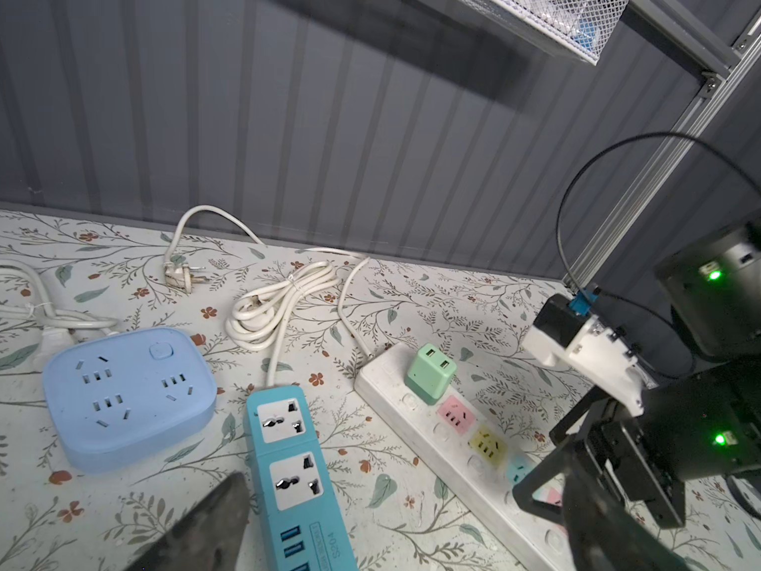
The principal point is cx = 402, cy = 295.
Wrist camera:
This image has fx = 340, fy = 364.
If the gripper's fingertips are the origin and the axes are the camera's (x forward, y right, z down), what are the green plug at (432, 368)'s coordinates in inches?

(9.5, 1.1, 0.5)

